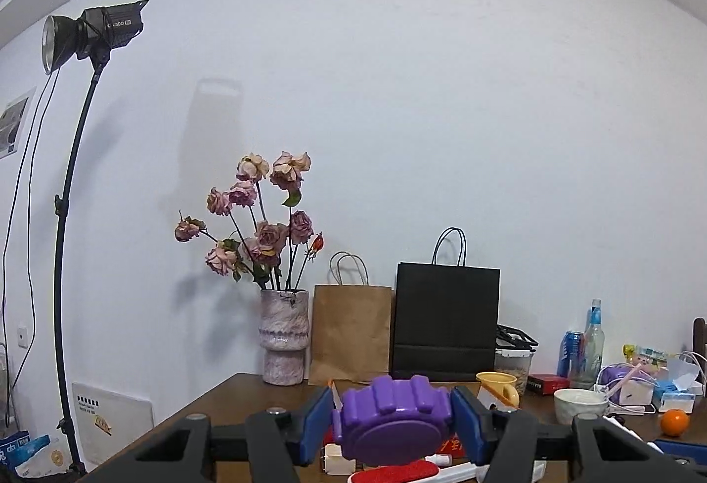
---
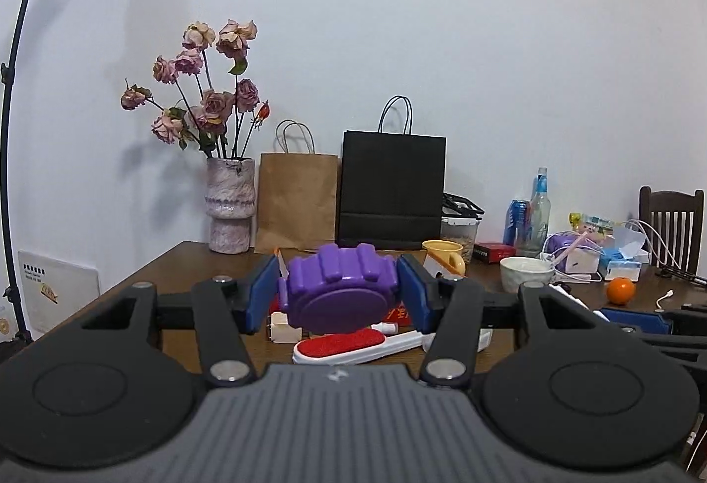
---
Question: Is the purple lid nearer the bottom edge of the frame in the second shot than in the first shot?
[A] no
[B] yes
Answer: [A] no

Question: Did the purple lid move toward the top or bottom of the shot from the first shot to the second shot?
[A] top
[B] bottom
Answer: [A] top

